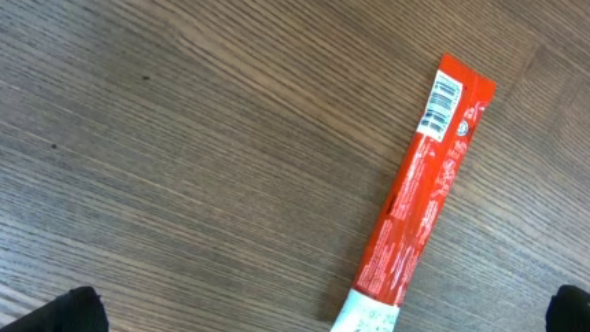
**Question:** Whether the red stick packet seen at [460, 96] is to the gripper's right.
**Answer:** Yes.

**Question:** Give me the range from the camera to the red stick packet. Measure in inches. Just the number.
**Answer:** 9.0

